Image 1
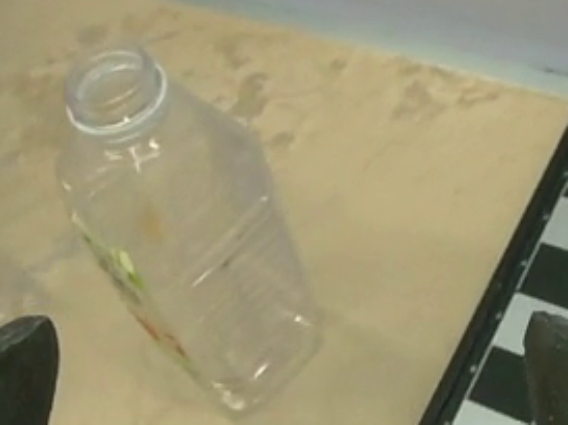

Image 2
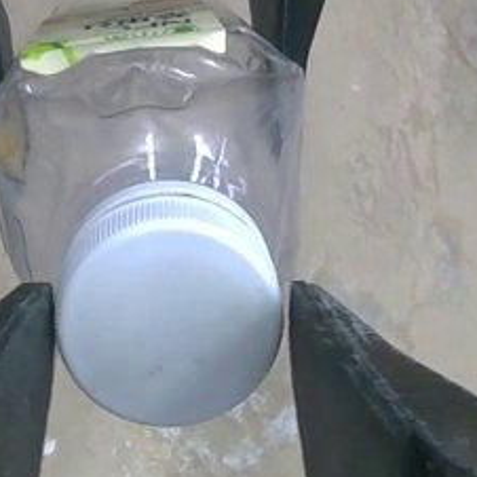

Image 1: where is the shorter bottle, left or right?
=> Left
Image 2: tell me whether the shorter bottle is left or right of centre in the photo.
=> Left
